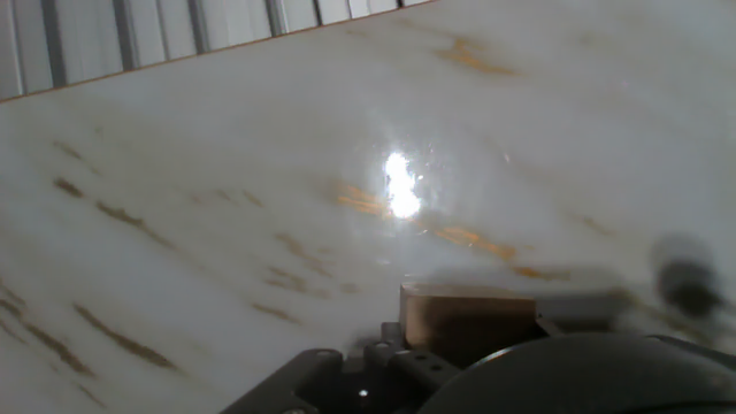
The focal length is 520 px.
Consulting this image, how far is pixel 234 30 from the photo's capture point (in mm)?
295

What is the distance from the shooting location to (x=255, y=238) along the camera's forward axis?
11.11 inches

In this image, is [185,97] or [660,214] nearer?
[660,214]

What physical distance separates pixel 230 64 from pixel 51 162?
118mm

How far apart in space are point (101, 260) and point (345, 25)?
187mm

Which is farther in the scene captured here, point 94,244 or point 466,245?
point 94,244

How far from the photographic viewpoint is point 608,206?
0.263m

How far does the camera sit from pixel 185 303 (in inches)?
11.18

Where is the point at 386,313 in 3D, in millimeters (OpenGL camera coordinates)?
(6, -55, -272)

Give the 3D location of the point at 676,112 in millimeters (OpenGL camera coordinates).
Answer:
(152, 49, -263)

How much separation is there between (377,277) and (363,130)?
0.260 ft

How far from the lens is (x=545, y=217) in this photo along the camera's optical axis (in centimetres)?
26.6

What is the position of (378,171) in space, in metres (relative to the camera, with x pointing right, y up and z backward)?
(0.002, 0.020, -0.278)

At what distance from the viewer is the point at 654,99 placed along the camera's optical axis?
0.264m

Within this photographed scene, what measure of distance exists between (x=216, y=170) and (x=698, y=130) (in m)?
0.251

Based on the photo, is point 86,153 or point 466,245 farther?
point 86,153

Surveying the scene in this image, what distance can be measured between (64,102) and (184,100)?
72mm

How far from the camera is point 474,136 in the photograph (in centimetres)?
27.3

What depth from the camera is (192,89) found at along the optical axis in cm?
29.3

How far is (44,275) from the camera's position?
0.294 m

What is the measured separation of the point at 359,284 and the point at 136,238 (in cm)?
12.7
